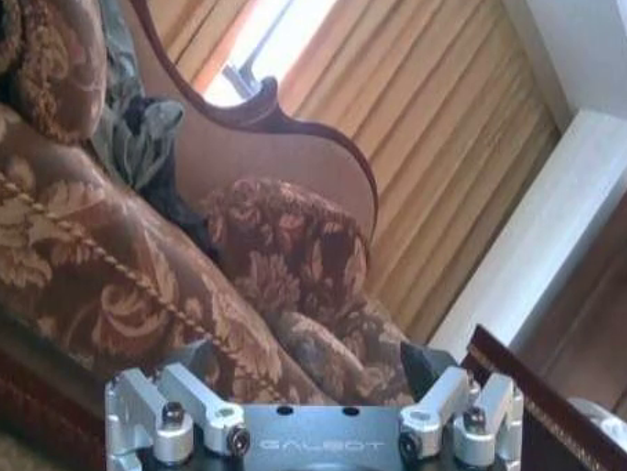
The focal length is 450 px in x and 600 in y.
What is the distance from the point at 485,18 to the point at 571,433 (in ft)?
8.729

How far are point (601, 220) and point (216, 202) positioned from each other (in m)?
2.083

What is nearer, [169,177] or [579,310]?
[169,177]

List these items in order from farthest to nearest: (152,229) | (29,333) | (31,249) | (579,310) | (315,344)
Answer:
(579,310) > (315,344) > (152,229) > (29,333) > (31,249)

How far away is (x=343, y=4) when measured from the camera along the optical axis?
8.322 ft

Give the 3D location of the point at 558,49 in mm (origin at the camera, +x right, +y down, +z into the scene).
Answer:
(1500, -863, 2813)

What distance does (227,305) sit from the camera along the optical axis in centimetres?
108.0

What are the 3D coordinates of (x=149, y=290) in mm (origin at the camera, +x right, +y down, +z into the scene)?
(-328, 82, 886)

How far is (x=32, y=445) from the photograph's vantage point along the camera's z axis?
97.8 cm

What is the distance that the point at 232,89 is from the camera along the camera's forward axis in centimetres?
244.9

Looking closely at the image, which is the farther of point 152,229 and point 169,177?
point 169,177

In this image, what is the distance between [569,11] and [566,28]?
113 mm

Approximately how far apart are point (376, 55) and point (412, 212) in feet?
2.894

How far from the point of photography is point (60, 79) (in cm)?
83.1

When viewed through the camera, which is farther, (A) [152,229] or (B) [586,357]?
(B) [586,357]

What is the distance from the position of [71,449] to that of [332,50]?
2.087m

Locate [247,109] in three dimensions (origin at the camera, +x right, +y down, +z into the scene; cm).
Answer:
(-28.0, -40.1, 187.9)

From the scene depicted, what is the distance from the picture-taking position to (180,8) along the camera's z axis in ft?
6.855

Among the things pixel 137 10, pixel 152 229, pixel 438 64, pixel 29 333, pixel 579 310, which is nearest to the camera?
pixel 29 333

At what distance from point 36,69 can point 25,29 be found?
57 mm

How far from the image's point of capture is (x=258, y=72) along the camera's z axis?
8.169 feet

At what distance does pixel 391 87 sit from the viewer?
109.94 inches

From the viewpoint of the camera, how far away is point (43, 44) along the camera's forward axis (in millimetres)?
802
